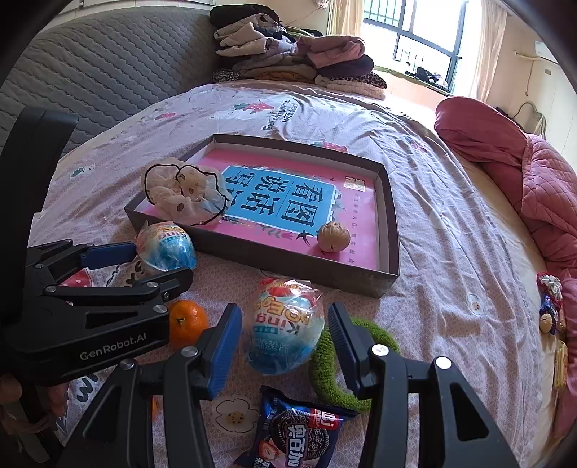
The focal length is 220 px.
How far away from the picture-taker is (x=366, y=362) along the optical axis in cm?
7.2

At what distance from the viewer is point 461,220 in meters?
0.286

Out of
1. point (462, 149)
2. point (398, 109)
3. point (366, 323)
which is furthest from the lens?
point (398, 109)

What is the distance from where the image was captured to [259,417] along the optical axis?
4.46 inches

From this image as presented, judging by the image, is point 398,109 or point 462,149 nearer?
point 462,149

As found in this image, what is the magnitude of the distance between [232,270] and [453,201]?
401mm

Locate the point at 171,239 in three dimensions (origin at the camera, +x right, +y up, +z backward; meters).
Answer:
(-0.091, 0.010, -0.159)

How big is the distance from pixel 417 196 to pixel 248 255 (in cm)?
29.4

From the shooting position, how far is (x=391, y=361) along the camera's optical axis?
6.8 cm

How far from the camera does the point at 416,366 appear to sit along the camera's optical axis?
6.9cm

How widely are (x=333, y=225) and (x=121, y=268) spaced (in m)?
0.227

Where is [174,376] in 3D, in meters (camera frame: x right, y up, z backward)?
(-0.038, -0.043, -0.060)

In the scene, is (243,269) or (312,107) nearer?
(243,269)

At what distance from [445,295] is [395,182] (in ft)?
0.718

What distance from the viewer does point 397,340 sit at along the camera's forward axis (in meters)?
0.167

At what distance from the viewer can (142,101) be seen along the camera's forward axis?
0.613 meters

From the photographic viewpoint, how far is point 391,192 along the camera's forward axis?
0.838ft

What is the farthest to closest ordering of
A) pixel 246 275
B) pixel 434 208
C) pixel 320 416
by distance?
pixel 434 208
pixel 246 275
pixel 320 416

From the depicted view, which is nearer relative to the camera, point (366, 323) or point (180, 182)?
point (366, 323)

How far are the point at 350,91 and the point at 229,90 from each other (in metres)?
0.625

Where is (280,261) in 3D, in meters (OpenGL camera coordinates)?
(-0.005, -0.009, -0.193)

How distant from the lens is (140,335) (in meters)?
0.079

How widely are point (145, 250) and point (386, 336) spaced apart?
203mm
